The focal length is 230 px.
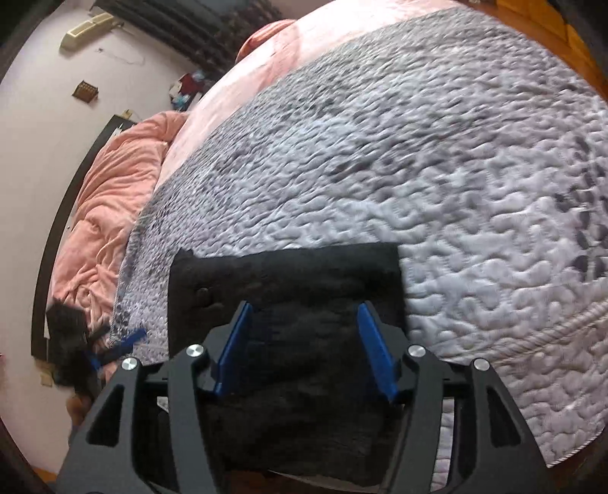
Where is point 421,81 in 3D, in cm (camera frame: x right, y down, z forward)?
(15.1, -21.8, 21.8)

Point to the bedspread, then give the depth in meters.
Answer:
(418, 171), 0.198 meters

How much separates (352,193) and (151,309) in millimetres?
576

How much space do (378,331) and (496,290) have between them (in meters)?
0.121

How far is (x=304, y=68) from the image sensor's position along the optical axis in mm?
416

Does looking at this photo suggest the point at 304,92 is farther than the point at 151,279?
No

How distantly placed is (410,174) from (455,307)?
129mm

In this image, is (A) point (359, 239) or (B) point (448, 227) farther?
(A) point (359, 239)

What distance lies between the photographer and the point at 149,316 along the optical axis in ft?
1.673

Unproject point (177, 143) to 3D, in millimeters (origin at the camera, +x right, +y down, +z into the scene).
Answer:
(-687, -564, 1021)

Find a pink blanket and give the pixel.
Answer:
(106, 198)

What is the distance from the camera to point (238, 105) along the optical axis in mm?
597

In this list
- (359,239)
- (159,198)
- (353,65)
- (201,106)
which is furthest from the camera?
(201,106)

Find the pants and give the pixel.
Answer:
(289, 274)

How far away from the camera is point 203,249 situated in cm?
40.4

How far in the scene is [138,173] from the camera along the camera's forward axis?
94.2cm

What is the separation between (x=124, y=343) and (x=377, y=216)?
1.317 ft

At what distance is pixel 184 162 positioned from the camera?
70.9 cm

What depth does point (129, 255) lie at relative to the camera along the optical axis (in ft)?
2.385

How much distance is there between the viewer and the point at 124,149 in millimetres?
937
